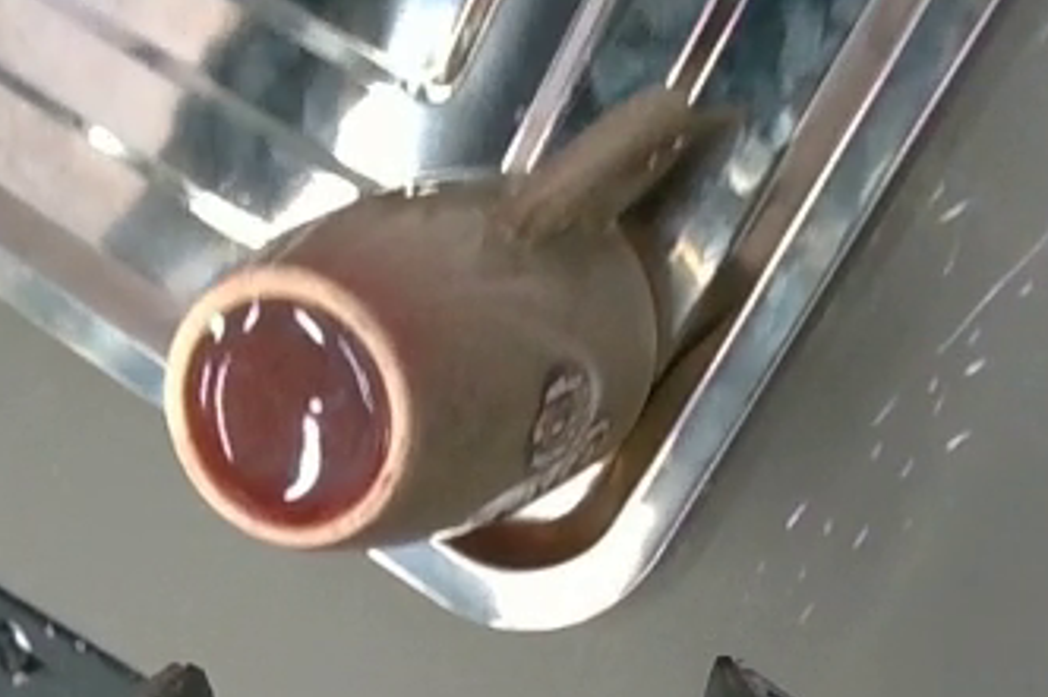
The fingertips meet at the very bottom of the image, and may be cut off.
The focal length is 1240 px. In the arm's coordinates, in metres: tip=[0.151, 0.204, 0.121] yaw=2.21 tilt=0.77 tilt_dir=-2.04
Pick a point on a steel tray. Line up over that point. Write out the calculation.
Steel tray: pixel (105, 17)
Going straight down, the gripper lands at: (671, 533)
Offset right in the image ≈ -0.134 m
Offset up in the image ≈ 0.105 m
Image right, in the arm's axes = (cos(yaw), sin(yaw)) = (cos(2.21), sin(2.21)) = (-0.597, 0.803)
Image up, in the arm's axes = (-sin(yaw), cos(yaw)) = (-0.803, -0.597)
Move = offset right × image right + offset up × image up = -0.134 × (-0.597, 0.803) + 0.105 × (-0.803, -0.597) = (-0.004, -0.170) m
Goal = tip + move = (0.151, 0.204) + (-0.004, -0.170) = (0.147, 0.034) m
Distance to move = √((-0.004)² + (-0.170)²) = 0.170 m
Lined up already (within 0.02 m)? 0.170 ≥ 0.02, so no
